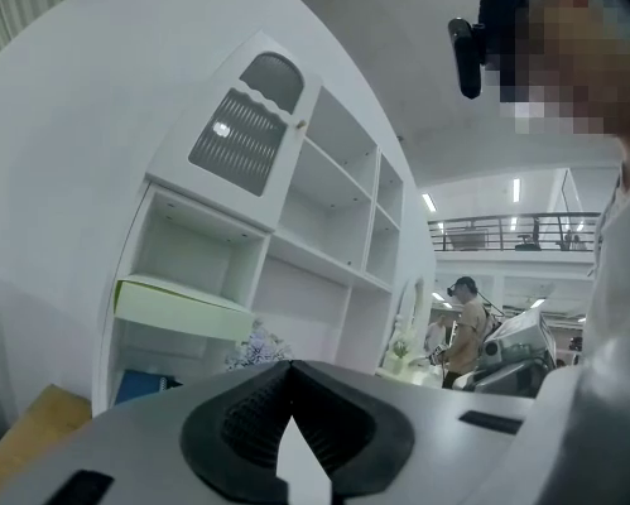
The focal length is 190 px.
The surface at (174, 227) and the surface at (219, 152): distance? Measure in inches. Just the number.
10.8
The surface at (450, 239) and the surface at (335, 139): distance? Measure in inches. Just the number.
176.5
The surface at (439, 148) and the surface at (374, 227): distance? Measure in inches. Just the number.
196.0
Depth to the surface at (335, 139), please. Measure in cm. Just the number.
84.2
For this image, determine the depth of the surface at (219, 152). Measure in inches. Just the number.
13.7
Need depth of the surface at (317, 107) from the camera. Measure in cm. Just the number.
69.0
